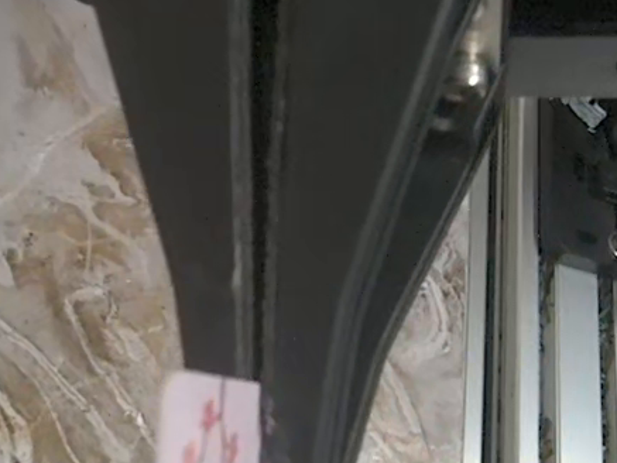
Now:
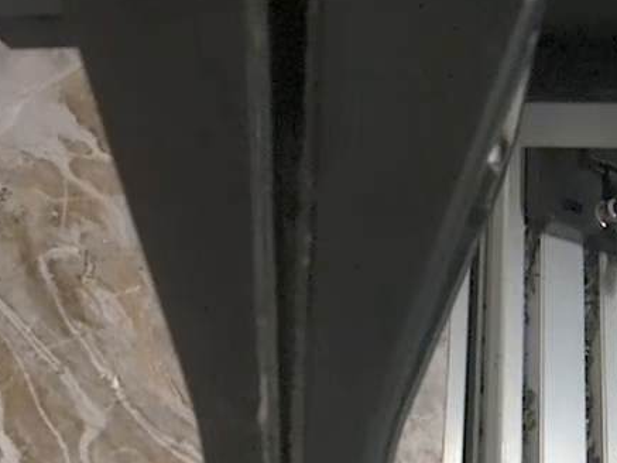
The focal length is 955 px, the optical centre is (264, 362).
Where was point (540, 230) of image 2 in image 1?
[554, 261]
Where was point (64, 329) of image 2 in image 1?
[89, 368]
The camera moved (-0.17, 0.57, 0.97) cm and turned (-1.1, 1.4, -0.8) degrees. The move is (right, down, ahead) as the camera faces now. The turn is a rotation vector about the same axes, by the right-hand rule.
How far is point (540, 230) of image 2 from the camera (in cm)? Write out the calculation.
Same point in image 1: (554, 261)
Lens distortion: small, but non-square pixels can throw off triangulation
Depth by eye ≈ 42.1 cm
